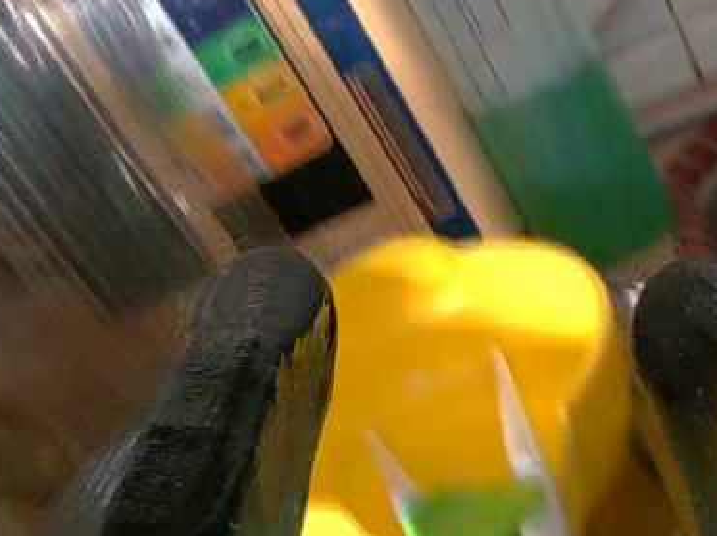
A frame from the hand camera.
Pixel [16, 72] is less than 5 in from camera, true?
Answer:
No.
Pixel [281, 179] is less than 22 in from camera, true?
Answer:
Yes.
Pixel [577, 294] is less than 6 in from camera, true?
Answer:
No.
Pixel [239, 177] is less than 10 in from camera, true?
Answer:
No.
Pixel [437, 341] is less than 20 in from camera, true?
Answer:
Yes.
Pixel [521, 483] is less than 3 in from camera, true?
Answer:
No.
